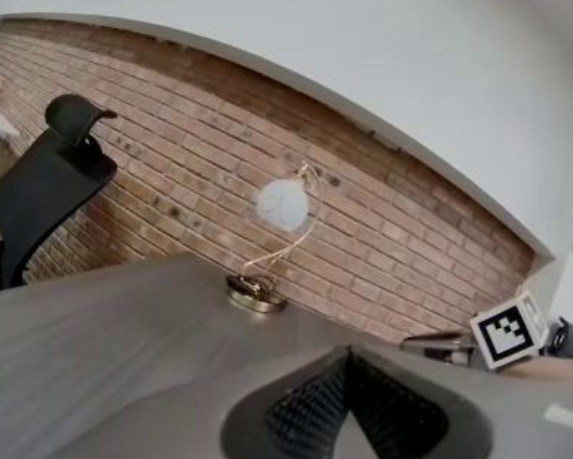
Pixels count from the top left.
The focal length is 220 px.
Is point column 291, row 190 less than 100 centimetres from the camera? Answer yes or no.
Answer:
Yes.
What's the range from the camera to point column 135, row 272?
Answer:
45.4 centimetres.
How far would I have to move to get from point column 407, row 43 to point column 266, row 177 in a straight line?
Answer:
73.9 centimetres.
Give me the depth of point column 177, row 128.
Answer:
80.8 centimetres.
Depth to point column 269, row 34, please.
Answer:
65.4 centimetres.
